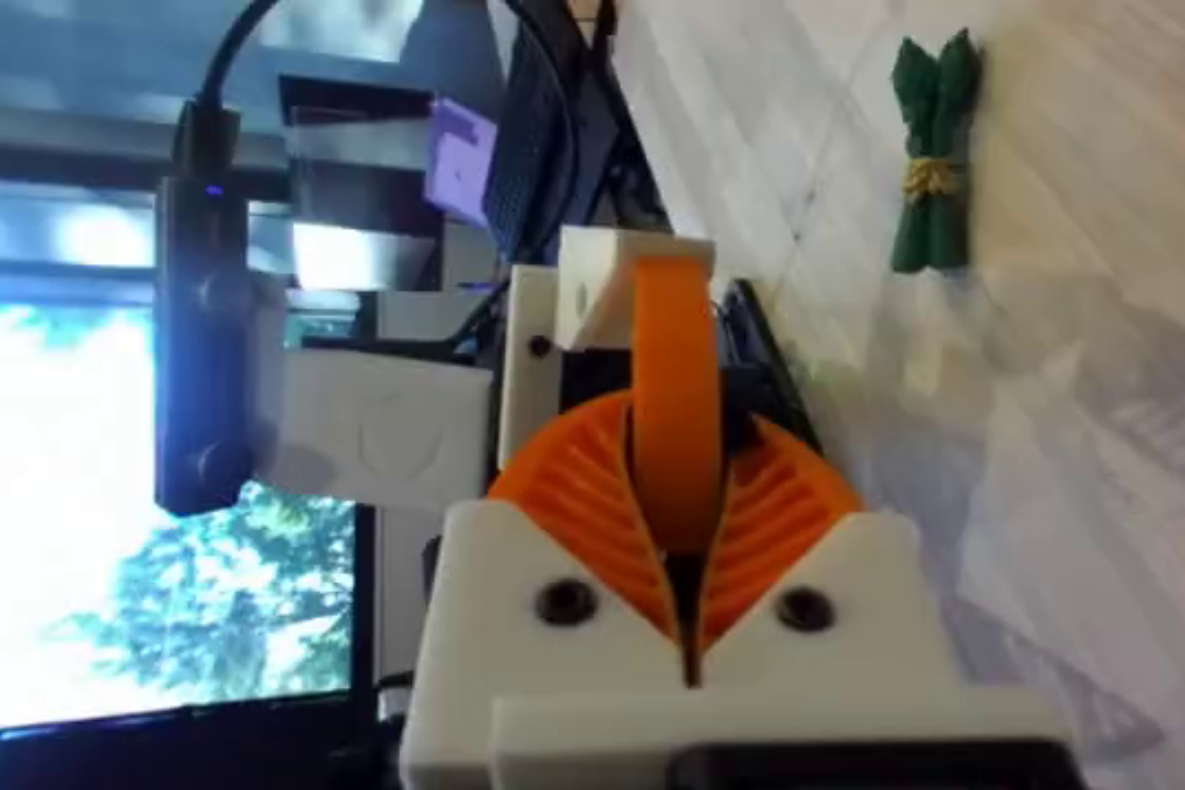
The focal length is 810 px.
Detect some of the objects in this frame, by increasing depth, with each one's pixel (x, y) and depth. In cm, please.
1. green asparagus bundle: [936, 98], 34.0 cm
2. purple sticky note: [462, 142], 181.5 cm

